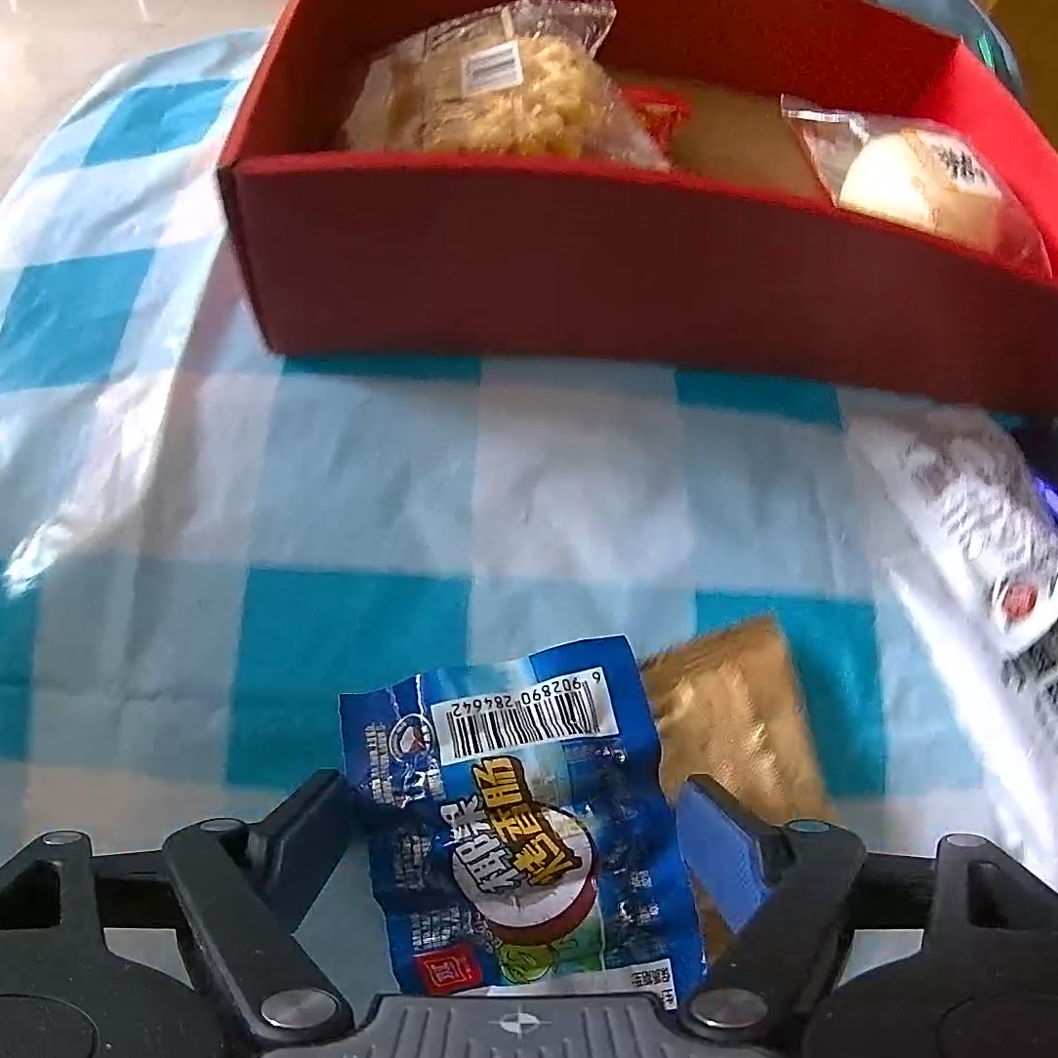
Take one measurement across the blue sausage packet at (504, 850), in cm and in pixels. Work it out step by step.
Actual span ≈ 6.3 cm
Edge pixels: (371, 880), (673, 813)
Span in pixels = √((673 - 371)² + (880 - 813)²) = 309 px
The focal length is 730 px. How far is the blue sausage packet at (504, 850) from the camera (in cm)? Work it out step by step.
Depth = focal length × actual span / span in pixels = 730 × 6.3 / 309 = 14.9 cm
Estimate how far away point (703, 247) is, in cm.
15.1
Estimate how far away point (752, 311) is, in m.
0.173
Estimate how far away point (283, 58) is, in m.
0.137
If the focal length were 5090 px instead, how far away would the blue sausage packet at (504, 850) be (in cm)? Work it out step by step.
Depth = focal length × actual span / span in pixels = 5090 × 6.3 / 309 = 103.8 cm
